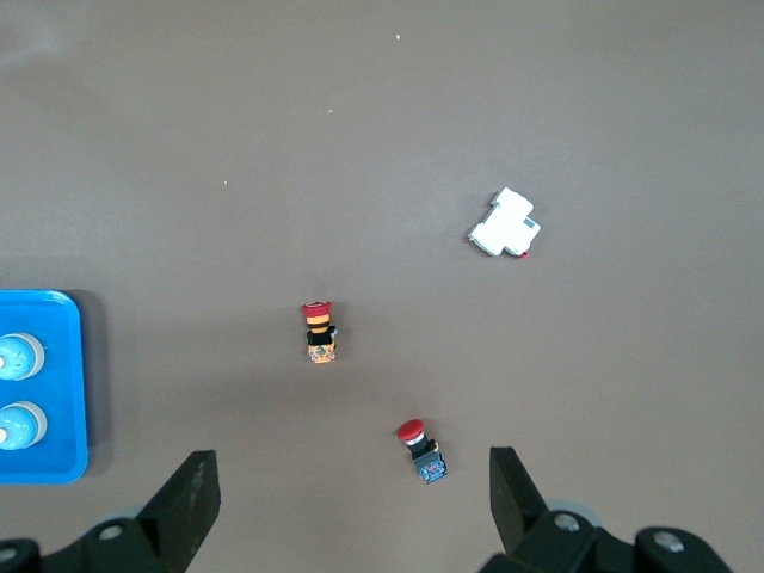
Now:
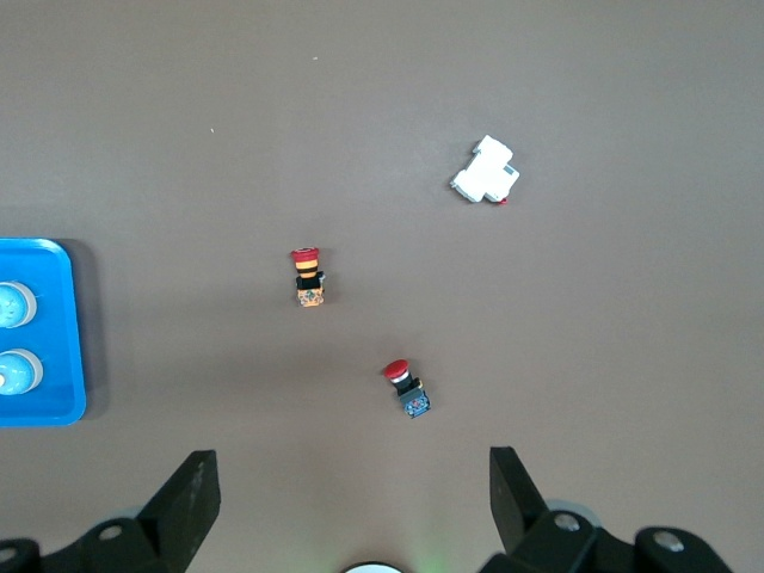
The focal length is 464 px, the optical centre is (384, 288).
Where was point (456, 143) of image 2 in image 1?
[474, 195]
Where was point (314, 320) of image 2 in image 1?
[325, 376]
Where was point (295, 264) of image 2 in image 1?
[306, 318]
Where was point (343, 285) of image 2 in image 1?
[355, 341]
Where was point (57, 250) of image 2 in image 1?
[67, 301]
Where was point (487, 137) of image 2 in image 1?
[506, 190]
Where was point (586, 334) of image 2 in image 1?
[615, 395]
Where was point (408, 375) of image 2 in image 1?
[424, 437]
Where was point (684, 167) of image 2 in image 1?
[717, 219]
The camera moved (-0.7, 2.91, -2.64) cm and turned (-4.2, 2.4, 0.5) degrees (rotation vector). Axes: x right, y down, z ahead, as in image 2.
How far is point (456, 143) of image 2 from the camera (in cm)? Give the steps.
In image 1: (474, 195)
Lens distortion: small
Corrected for the turn = (474, 195) rotated by (4.2, -2.4, -0.5) degrees = (454, 159)
Parallax in y = 159 - 143 = 16 px
Pixels from centre = 159 - 288 = -129 px
Depth = (focal length × move down - pixels from centre × move ahead) / parallax = (464 × 2.91 - (-129) × (-2.64)) / 16 = (1350.24 - 340.56) / 16 = 1009.68 / 16 = 63.1 cm
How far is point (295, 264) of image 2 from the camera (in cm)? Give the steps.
In image 1: (306, 318)
Lens distortion: small
Corrected for the turn = (306, 318) rotated by (4.2, -2.4, -0.5) degrees = (286, 285)
Parallax in y = 285 - 264 = 21 px
Pixels from centre = 285 - 288 = -3 px
Depth = (focal length × move down - pixels from centre × move ahead) / parallax = (464 × 2.91 - (-3) × (-2.64)) / 21 = (1350.24 - 7.92) / 21 = 1342.32 / 21 = 63.9 cm
